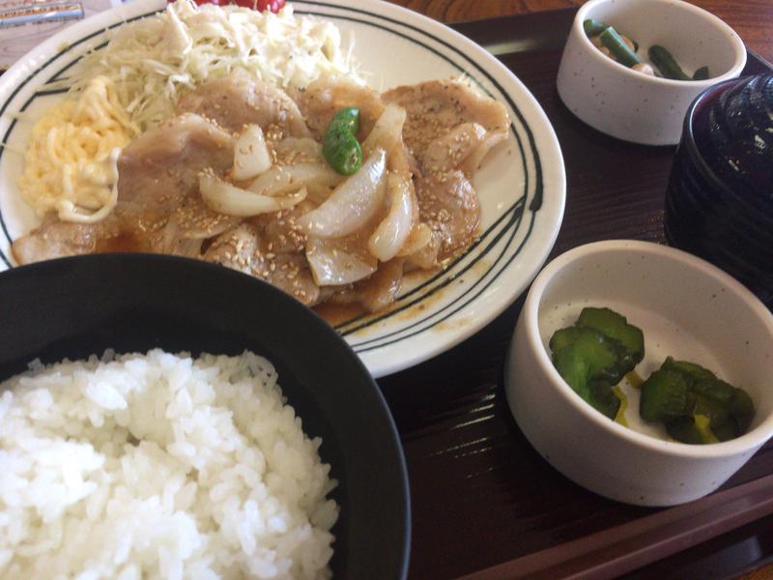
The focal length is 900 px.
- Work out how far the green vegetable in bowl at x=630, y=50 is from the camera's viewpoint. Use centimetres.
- ~42.5 cm.
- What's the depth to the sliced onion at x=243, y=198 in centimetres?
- ~32.8 cm.
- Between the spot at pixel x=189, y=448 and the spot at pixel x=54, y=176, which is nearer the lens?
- The spot at pixel x=189, y=448.
